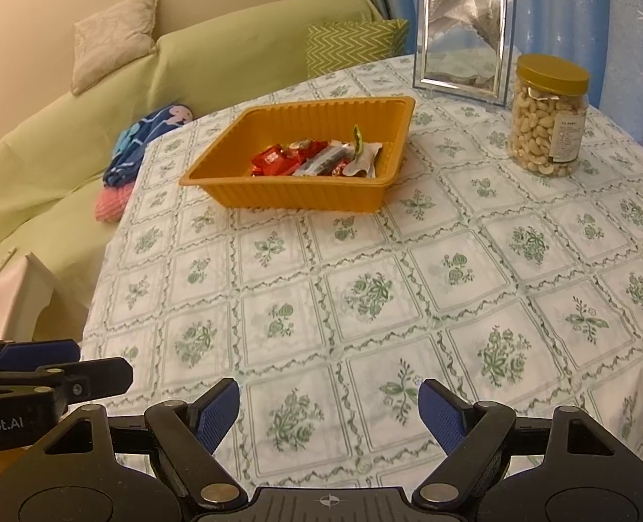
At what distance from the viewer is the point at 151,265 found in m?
0.451

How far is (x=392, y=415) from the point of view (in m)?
0.260

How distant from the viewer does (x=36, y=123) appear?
52.62 inches

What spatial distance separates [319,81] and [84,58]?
49.94 inches

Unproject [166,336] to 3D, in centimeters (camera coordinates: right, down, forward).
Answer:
(-16.2, 7.6, 36.1)

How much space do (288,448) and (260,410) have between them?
0.042 metres

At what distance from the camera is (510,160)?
1.452 ft

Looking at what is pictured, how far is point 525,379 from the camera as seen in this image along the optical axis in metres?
0.249

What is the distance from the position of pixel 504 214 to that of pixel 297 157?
10.79 inches

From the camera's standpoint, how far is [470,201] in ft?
1.303

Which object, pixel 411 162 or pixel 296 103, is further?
pixel 296 103

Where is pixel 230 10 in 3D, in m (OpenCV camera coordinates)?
(-0.425, -1.184, 1.434)

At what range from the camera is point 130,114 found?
1398 millimetres

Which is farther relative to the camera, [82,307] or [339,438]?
[82,307]

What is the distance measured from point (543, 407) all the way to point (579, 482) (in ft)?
0.744

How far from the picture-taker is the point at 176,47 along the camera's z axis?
1271 millimetres

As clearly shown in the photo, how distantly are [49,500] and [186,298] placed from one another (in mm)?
366

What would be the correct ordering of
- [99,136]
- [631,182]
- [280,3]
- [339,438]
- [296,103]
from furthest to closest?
[99,136] > [280,3] > [296,103] > [631,182] > [339,438]

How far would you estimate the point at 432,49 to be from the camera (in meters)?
0.558

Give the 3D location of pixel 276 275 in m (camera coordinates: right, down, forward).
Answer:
(-0.046, 0.015, 0.388)

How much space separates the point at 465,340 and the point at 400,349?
0.055 meters

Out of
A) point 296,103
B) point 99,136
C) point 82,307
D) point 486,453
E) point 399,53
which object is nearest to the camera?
point 486,453

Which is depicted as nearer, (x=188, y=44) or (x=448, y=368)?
(x=448, y=368)
